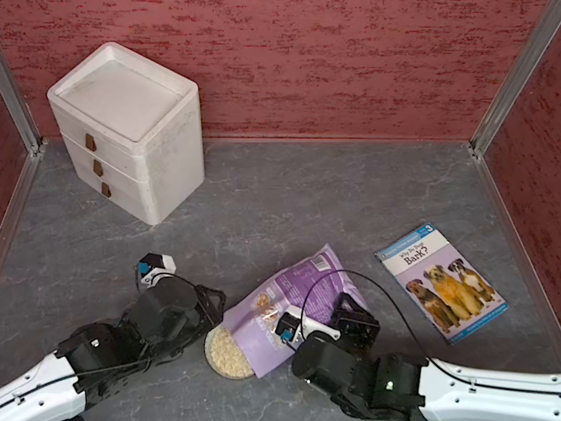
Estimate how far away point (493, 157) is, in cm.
123.1
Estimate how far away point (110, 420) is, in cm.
80.6
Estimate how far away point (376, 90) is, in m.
1.15
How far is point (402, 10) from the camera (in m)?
0.98
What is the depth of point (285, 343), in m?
0.70
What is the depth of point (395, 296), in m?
0.96
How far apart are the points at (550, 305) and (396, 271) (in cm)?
34.1
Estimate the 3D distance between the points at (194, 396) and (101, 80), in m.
0.67
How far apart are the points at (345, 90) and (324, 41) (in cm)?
15.2
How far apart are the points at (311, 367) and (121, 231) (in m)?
0.59
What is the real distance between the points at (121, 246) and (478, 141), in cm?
95.5
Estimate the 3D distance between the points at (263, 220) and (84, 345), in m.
0.59
